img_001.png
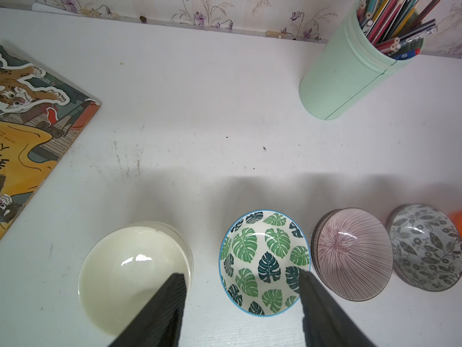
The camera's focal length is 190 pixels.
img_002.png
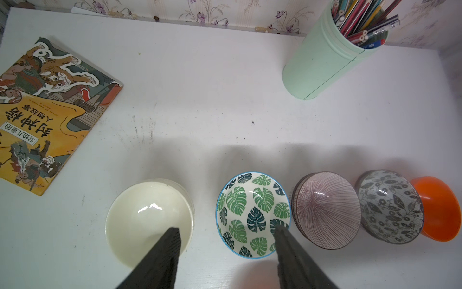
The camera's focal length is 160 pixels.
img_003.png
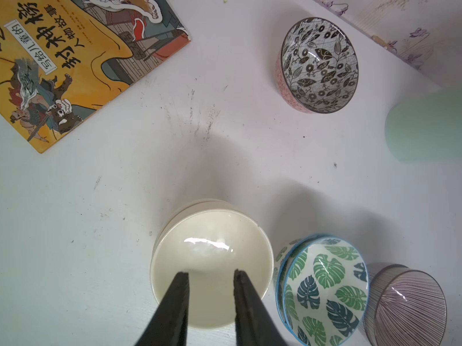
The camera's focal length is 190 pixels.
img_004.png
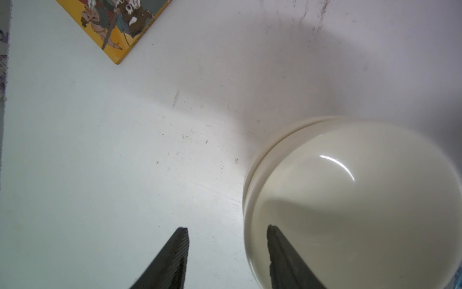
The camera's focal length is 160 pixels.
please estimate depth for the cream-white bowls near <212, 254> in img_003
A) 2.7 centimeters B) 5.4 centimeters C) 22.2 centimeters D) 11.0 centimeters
C) 22.2 centimeters
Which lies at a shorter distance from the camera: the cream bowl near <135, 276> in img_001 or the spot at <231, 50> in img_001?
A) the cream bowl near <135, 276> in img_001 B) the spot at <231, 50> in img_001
A) the cream bowl near <135, 276> in img_001
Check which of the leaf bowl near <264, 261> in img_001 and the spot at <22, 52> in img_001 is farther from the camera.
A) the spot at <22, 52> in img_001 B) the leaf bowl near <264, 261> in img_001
A) the spot at <22, 52> in img_001
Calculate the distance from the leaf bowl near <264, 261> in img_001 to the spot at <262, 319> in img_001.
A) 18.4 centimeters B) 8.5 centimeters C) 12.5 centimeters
B) 8.5 centimeters
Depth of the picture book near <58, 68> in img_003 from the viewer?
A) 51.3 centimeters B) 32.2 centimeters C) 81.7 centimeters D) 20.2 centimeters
D) 20.2 centimeters
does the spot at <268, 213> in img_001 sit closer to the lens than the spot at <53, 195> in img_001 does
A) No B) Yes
B) Yes
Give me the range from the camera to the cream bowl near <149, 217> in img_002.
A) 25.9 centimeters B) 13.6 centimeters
A) 25.9 centimeters
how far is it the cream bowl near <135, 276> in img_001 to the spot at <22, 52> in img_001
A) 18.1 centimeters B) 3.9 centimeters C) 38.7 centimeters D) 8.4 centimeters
C) 38.7 centimeters
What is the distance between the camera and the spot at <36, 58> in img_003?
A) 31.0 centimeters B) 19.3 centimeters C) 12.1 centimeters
B) 19.3 centimeters
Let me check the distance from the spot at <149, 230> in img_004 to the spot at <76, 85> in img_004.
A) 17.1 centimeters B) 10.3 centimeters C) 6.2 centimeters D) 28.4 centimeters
A) 17.1 centimeters
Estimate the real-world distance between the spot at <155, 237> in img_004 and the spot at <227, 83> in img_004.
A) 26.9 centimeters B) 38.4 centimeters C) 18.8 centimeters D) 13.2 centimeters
C) 18.8 centimeters
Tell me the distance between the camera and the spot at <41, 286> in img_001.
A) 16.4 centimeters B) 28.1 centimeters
B) 28.1 centimeters
